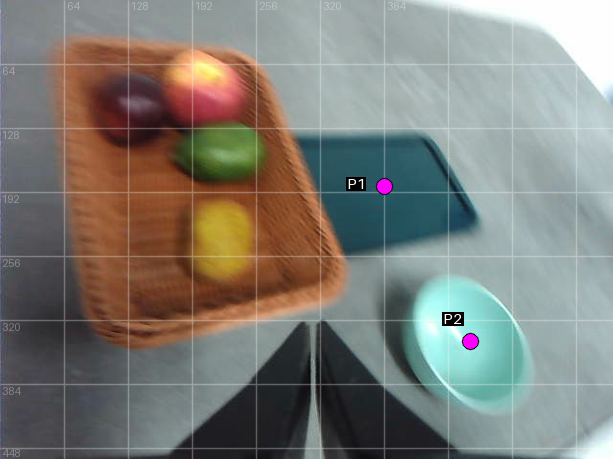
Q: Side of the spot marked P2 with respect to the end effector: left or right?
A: Right.
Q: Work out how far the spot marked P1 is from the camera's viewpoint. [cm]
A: 53 centimeters.
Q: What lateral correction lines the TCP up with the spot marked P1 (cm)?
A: Right by 9 centimeters.
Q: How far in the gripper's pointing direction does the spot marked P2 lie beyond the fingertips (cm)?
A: 28 centimeters.
